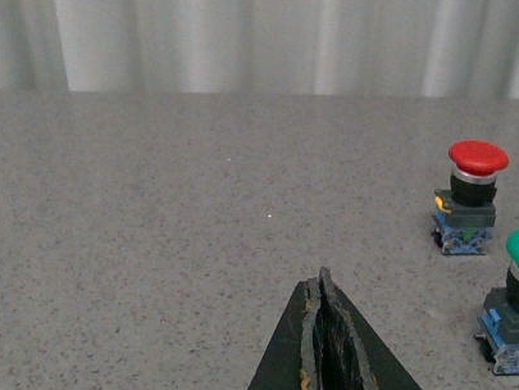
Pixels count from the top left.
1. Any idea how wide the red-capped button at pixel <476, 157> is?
3.7 centimetres, roughly.
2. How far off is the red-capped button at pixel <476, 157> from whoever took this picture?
Looks like 33.5 centimetres.
